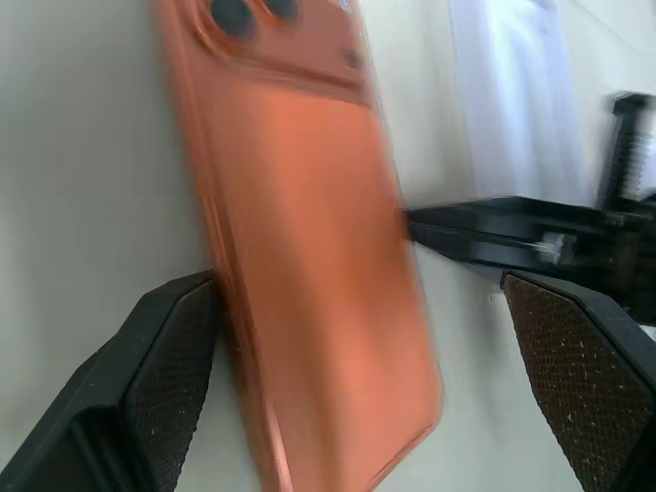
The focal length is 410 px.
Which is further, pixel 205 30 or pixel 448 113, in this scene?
pixel 448 113

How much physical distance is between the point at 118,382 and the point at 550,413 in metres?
0.079

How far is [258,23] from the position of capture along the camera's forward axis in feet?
0.332

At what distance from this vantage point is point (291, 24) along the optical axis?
0.362 feet

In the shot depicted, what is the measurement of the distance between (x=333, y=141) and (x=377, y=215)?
0.027m

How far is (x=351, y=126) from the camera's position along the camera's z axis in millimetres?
123

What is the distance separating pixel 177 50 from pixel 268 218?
40 millimetres

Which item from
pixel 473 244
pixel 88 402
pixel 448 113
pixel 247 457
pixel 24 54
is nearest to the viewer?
pixel 88 402

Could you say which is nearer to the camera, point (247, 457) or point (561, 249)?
point (247, 457)

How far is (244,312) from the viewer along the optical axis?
0.086m

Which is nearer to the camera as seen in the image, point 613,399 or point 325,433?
point 613,399

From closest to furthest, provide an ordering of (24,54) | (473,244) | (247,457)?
(24,54)
(247,457)
(473,244)

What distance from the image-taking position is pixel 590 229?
0.150 meters

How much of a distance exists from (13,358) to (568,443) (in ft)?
0.347

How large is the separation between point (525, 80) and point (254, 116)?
235 millimetres

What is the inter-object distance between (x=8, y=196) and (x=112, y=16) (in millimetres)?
47

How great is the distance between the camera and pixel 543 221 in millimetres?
143

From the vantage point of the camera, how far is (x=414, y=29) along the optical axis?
0.190 m

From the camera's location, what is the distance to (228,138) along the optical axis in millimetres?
90

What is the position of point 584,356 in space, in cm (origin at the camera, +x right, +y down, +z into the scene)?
(4.4, 1.9, 6.8)

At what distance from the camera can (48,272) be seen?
8.1 cm

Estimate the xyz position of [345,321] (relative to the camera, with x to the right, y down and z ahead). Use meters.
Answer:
(0.005, 0.020, 0.108)

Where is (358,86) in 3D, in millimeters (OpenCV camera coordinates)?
(10, -51, 129)
